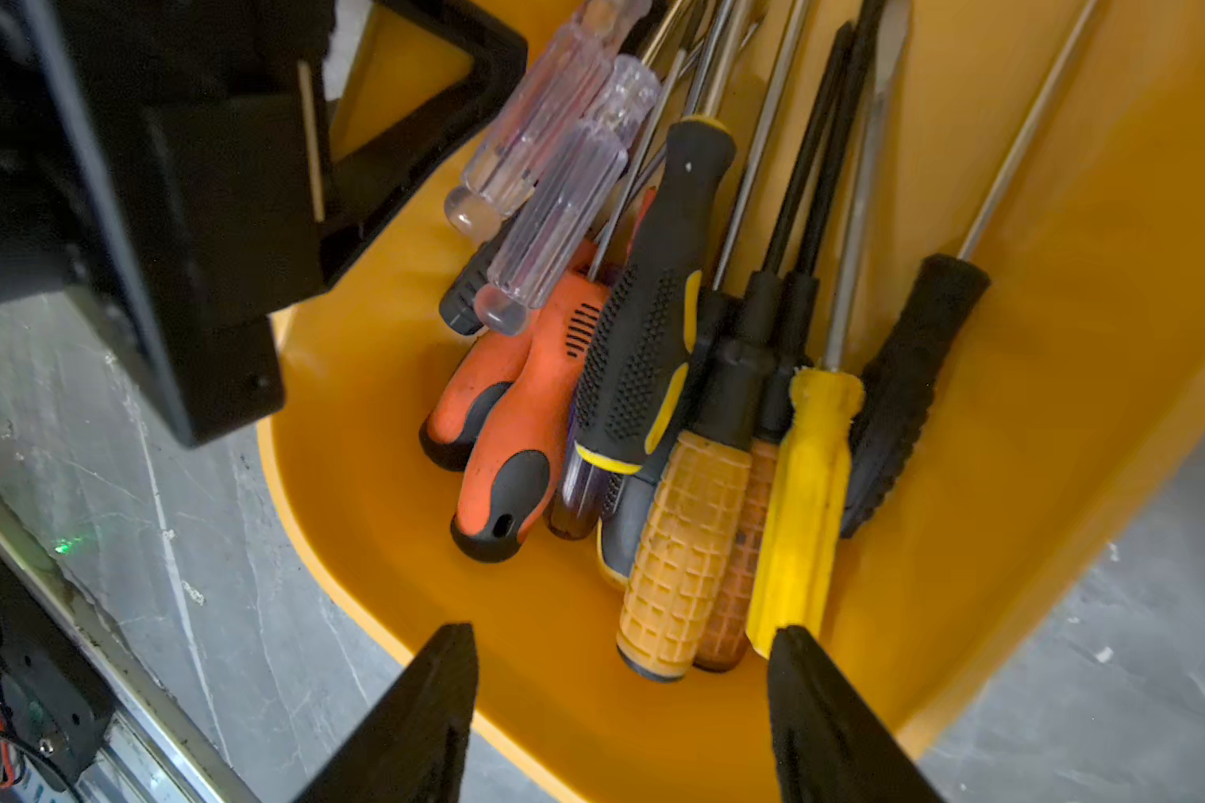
Quick check: width of the black-and-yellow handle at (645,332)? (in centimeters) Round it.

Around 2cm.

Checking: how far is the black-and-yellow handle at (645,332) from my camera right now? (in centimeters) Round it.

Around 13cm.

